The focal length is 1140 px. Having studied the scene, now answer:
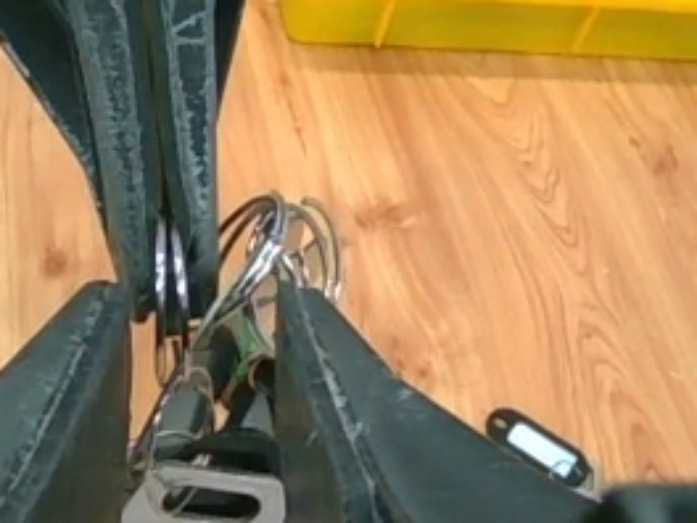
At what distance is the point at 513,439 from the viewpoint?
1.711 ft

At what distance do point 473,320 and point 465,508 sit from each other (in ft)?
1.593

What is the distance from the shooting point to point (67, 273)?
0.518 m

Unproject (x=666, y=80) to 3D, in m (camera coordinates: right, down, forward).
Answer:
(0.191, -0.111, 0.710)

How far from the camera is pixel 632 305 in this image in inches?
23.40

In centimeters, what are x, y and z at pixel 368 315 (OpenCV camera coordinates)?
(0.8, 2.5, 54.9)

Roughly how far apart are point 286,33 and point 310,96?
51mm

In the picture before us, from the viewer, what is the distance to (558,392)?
55.0cm

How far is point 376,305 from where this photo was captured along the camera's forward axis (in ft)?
1.812

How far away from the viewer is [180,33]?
0.145m

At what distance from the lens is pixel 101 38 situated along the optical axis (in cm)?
14.4

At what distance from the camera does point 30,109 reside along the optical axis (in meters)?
0.571

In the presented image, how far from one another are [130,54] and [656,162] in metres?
0.557

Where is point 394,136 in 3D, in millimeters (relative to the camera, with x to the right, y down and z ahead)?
(24, -69, 623)

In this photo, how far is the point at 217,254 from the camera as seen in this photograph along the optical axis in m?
0.154
